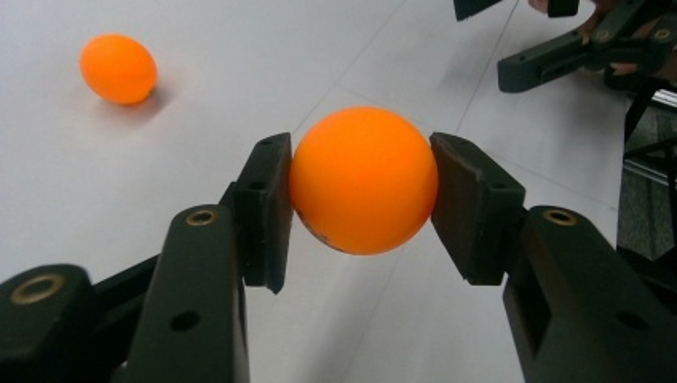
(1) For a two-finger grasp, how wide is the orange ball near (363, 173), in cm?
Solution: 4.4 cm
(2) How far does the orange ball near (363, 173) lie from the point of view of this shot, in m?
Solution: 0.095 m
